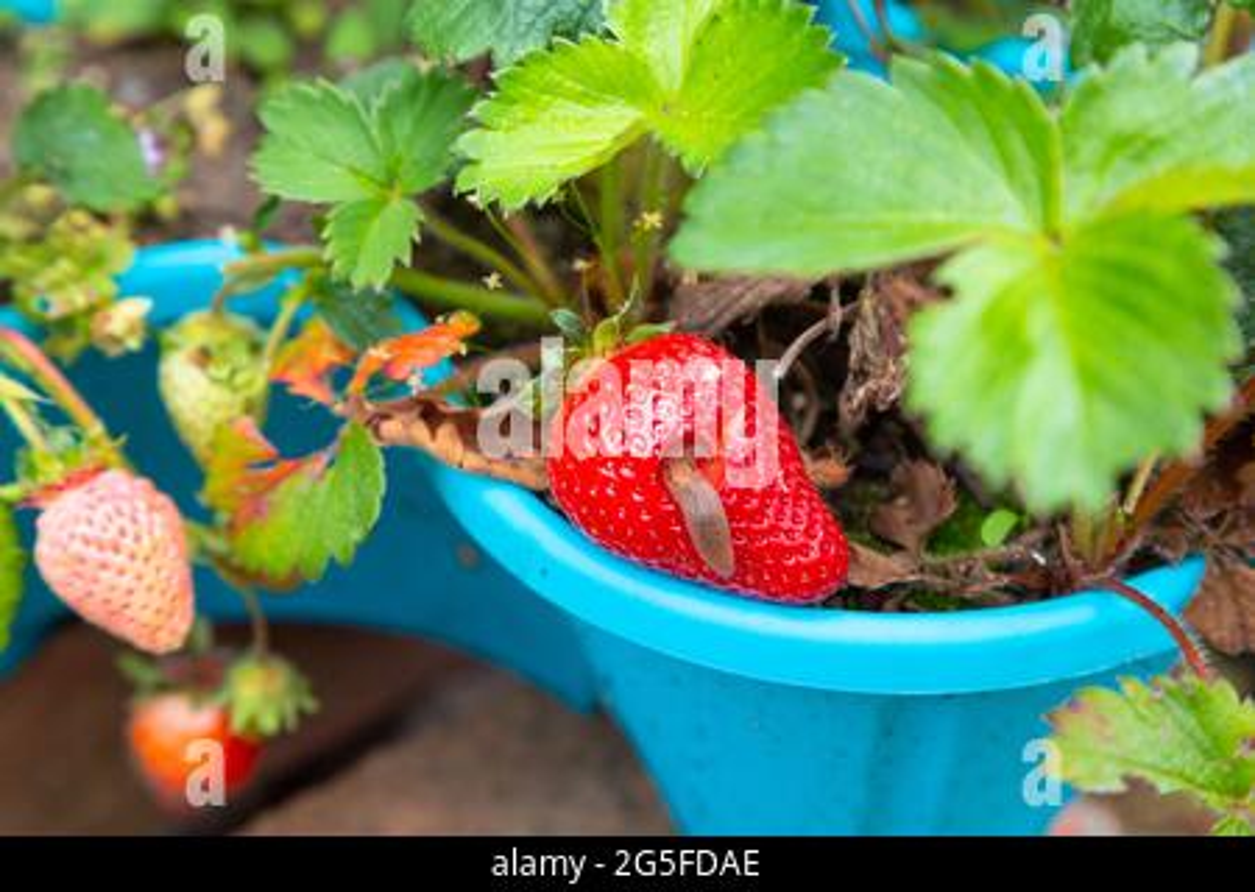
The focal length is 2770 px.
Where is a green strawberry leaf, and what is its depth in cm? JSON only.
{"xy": [879, 174], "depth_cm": 36.1}
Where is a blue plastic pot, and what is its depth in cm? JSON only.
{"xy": [821, 687], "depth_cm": 40.6}
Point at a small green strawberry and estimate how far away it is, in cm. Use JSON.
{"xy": [210, 374], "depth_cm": 46.6}
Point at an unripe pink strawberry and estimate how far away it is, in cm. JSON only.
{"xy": [118, 558], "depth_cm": 44.4}
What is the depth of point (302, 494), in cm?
44.6
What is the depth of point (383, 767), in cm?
55.6
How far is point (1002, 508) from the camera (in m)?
0.433
